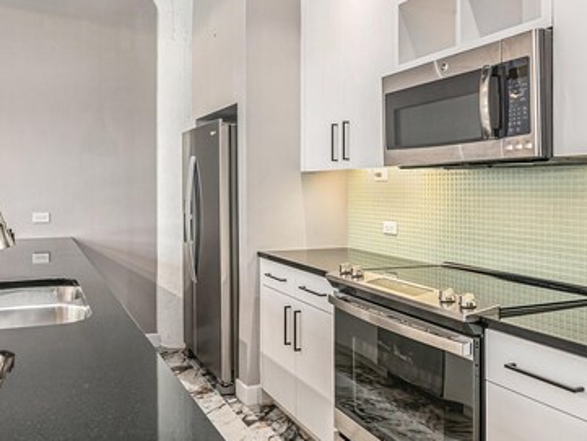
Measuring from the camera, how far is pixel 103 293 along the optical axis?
1.97 metres

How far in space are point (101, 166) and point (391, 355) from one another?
2891 mm

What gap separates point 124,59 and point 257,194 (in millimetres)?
1884

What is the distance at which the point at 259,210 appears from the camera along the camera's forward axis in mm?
3215

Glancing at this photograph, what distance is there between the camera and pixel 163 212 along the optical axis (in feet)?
14.1

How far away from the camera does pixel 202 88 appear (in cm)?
389

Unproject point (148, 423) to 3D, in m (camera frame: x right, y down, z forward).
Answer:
(-0.26, 0.36, 0.96)

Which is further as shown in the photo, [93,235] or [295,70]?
[93,235]

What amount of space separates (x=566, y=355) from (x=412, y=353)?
56 cm

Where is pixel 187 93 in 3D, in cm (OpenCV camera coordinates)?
(-84, -101, 416)

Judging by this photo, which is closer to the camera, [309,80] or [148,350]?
[148,350]

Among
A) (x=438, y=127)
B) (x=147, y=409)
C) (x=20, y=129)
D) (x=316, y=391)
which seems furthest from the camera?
(x=20, y=129)

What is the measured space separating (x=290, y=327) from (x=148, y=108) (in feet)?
7.53

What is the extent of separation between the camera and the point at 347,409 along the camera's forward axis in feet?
7.92

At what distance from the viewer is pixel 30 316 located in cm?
208

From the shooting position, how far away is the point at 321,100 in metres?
3.07

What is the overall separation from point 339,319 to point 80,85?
2878 mm

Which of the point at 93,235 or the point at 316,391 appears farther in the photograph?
the point at 93,235

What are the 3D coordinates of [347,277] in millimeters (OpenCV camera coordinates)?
(209, 230, 2335)

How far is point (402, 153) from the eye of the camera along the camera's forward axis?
2457 mm

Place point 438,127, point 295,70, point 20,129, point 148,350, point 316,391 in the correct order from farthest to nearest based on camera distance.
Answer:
point 20,129
point 295,70
point 316,391
point 438,127
point 148,350

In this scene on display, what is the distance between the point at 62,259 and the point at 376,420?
178cm

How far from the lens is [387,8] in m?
2.54
